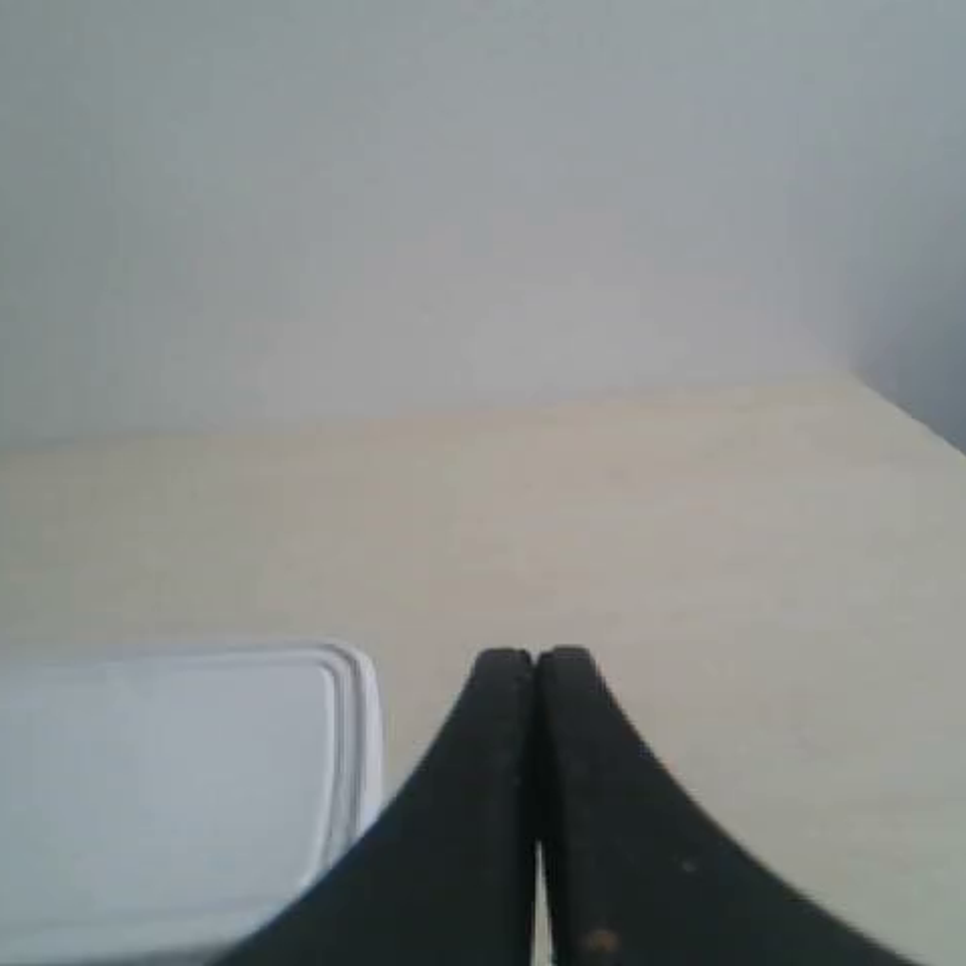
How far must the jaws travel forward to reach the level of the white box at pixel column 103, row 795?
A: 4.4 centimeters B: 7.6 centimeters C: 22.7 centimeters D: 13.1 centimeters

C

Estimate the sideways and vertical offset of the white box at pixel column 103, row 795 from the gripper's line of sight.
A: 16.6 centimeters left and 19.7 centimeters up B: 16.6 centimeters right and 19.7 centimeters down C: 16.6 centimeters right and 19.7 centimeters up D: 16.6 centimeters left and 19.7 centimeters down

D

